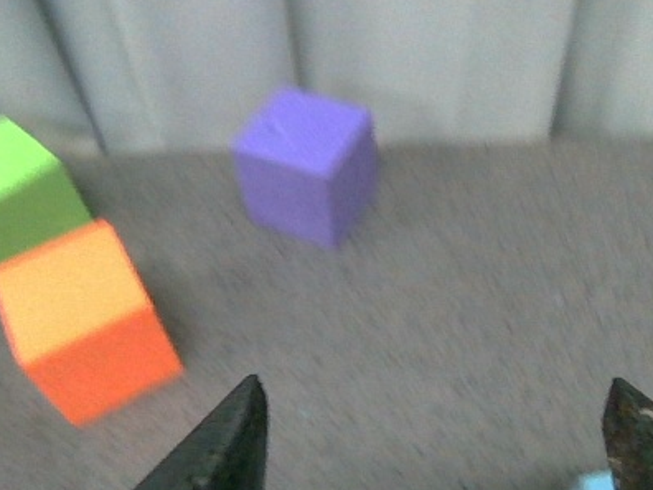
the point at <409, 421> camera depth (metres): 0.32
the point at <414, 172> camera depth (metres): 0.43
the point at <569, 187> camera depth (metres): 0.42
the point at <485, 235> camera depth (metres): 0.40
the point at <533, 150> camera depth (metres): 0.44
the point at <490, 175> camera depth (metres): 0.43
